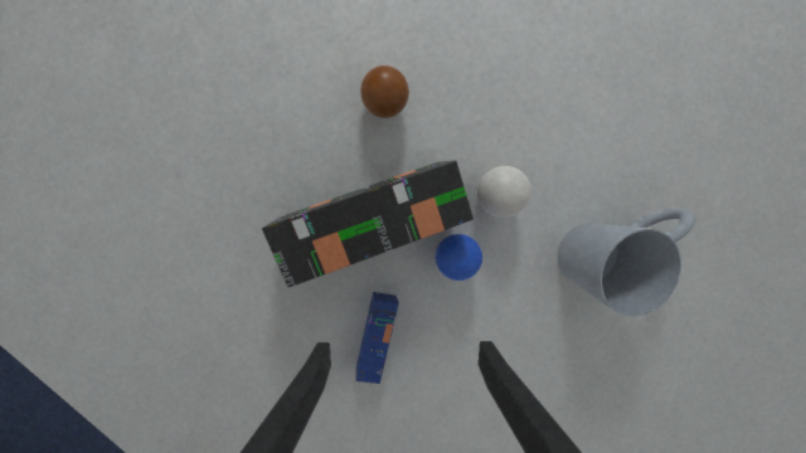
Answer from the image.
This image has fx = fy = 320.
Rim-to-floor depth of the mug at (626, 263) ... 2.2 inches
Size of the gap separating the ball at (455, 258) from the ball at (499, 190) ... 1.0 inches
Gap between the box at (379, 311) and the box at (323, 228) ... 1.8 inches
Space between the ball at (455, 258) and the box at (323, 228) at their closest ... 0.6 inches
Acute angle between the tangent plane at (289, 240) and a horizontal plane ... 0 deg
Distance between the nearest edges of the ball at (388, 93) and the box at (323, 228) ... 1.8 inches
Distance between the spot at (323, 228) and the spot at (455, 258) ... 4.1 inches
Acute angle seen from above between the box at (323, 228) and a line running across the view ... 19 deg
